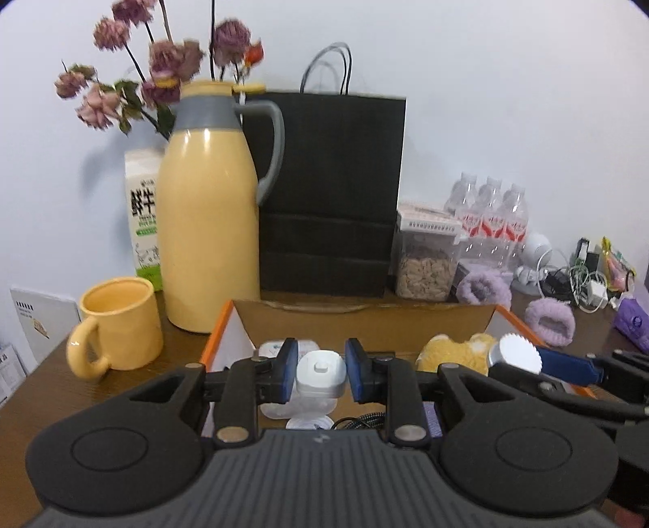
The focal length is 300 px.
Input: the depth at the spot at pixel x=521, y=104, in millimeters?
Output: 475 mm
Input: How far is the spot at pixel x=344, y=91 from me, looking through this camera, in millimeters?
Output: 488 mm
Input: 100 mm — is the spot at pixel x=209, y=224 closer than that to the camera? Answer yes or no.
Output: no
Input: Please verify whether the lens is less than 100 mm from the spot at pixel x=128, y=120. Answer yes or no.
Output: no
